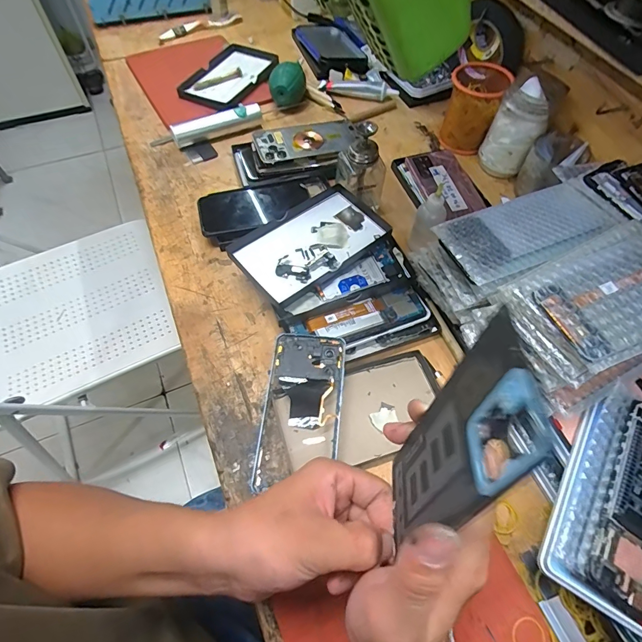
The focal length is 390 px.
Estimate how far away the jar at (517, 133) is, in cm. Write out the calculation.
Edges: (538, 77), (491, 176)
Actual size across the view ≈ 16.0 cm
Size in pixels = √((538 - 491)² + (176 - 77)²) = 110 px
Depth = focal length × actual size / size in pixels = 390 × 16.0 / 110 = 56.7 cm
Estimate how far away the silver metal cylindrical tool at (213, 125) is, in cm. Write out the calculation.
Edges: (149, 144), (262, 112)
Actual size across the view ≈ 18.6 cm
Size in pixels = √((262 - 149)² + (144 - 112)²) = 117 px
Depth = focal length × actual size / size in pixels = 390 × 18.6 / 117 = 62.0 cm
